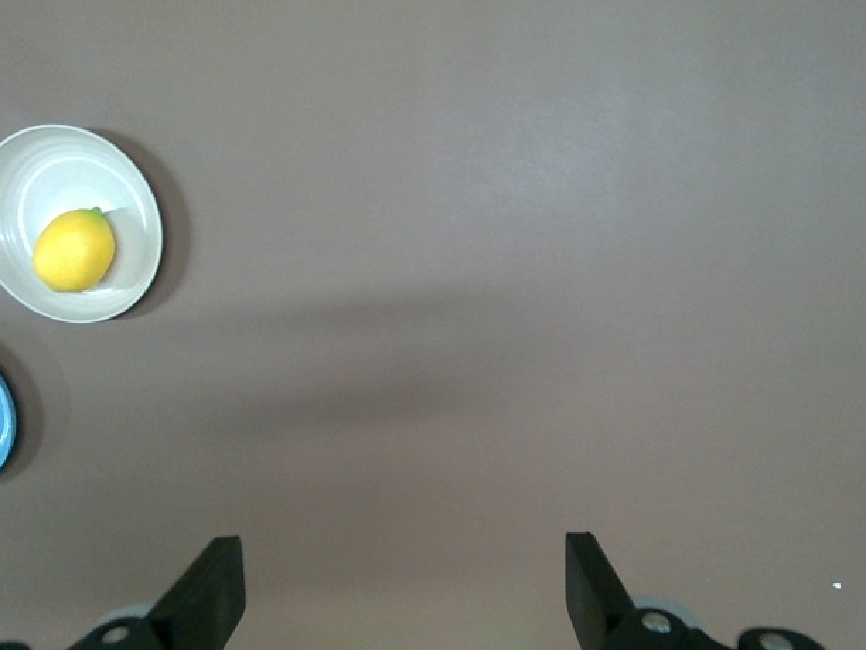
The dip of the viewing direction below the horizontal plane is 79 deg.
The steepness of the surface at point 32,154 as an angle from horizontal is 28 deg.
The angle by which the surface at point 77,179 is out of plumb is 88 deg.
